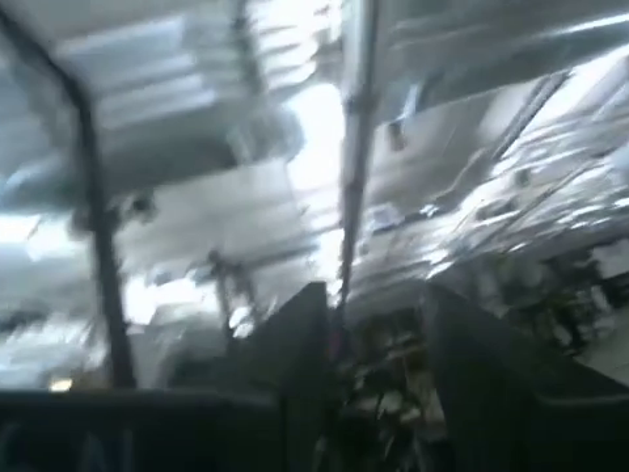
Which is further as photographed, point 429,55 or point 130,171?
point 130,171

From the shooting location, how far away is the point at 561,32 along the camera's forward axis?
71.76 inches

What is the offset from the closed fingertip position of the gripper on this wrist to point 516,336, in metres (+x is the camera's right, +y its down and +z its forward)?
(0.018, -0.001, -0.036)

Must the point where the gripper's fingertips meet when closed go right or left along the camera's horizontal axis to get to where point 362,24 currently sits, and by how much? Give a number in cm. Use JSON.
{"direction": "right", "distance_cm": 16.9}

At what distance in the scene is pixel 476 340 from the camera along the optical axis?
76 mm

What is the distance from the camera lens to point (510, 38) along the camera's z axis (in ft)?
5.94

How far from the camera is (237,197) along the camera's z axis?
92.82 inches

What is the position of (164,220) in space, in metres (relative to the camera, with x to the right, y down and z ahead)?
(-0.823, -0.083, 2.403)

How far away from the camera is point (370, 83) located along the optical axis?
1894 millimetres

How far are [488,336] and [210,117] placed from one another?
1.96m

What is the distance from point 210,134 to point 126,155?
1.269 feet

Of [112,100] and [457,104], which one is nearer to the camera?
[112,100]

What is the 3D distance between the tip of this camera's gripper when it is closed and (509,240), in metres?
3.47

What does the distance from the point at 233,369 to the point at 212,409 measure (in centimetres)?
2.8

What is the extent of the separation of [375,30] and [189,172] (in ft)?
3.61

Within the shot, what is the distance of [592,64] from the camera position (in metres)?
2.02

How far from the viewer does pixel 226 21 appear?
5.122 ft

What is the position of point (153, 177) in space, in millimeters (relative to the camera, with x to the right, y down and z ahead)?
(-779, -284, 2125)

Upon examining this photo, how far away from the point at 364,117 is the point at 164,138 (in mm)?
930

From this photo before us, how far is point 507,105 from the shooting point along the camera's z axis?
2.16m

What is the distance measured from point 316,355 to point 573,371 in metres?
0.04

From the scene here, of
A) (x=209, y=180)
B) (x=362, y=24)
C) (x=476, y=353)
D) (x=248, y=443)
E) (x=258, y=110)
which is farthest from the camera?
(x=209, y=180)

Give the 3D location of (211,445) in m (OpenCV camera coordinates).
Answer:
(-0.009, 0.018, 0.036)

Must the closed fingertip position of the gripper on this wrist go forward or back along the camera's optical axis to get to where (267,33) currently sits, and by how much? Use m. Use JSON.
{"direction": "forward", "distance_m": 1.514}

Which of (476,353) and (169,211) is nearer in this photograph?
(476,353)

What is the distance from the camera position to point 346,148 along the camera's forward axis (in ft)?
7.20

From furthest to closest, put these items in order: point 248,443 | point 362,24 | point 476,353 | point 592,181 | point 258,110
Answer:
1. point 592,181
2. point 258,110
3. point 362,24
4. point 476,353
5. point 248,443
